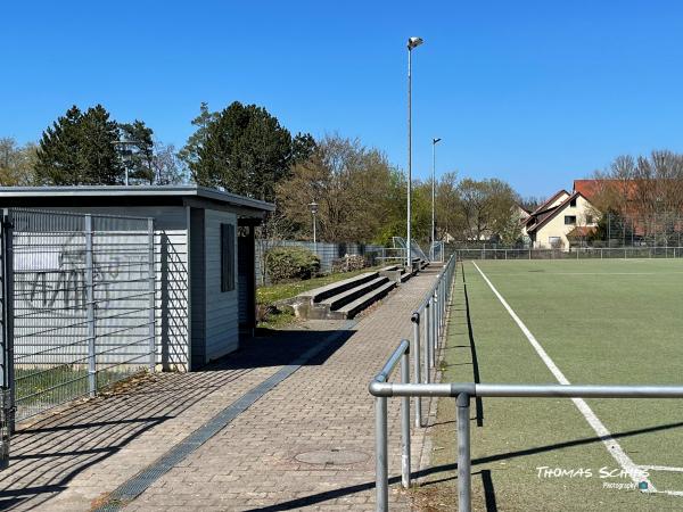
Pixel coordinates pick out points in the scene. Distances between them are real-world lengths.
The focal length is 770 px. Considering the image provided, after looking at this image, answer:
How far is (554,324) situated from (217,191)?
9299 millimetres

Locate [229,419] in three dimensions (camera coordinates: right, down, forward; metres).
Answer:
(-1.15, 1.67, 7.93)

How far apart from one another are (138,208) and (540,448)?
6.79m

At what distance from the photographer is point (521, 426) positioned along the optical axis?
7508mm

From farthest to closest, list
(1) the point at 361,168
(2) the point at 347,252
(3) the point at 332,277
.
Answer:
(1) the point at 361,168
(2) the point at 347,252
(3) the point at 332,277

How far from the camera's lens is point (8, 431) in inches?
250

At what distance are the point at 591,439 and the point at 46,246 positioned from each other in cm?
716

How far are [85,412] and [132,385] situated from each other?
167cm

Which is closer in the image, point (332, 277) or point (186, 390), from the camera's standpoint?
point (186, 390)

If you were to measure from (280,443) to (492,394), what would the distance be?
368 cm

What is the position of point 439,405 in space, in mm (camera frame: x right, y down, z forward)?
(1105, 1680, 8688)

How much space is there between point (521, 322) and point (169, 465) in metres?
13.1

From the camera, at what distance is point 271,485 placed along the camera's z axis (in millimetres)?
5641

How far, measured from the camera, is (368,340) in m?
14.8

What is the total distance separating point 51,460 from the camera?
6438 millimetres

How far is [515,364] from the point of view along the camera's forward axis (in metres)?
11.7

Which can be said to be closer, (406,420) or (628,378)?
(406,420)

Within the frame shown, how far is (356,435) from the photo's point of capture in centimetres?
721

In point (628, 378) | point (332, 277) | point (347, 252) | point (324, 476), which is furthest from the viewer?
point (347, 252)

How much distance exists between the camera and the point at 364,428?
7.49 m

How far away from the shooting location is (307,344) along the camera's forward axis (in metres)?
14.4

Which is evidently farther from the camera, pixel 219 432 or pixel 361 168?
pixel 361 168

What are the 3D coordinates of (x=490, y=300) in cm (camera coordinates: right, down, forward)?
(480, 145, 2500)
